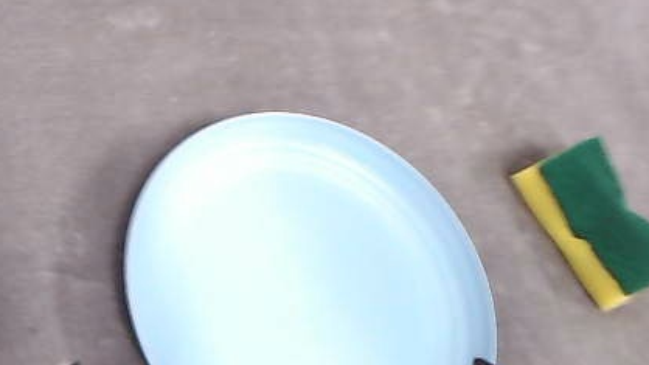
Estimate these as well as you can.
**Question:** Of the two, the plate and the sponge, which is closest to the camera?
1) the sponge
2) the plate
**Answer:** 2) the plate

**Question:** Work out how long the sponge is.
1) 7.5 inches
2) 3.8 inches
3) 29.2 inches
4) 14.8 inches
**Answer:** 2) 3.8 inches

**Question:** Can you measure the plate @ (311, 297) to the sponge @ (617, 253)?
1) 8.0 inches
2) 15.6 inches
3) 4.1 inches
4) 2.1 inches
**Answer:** 1) 8.0 inches

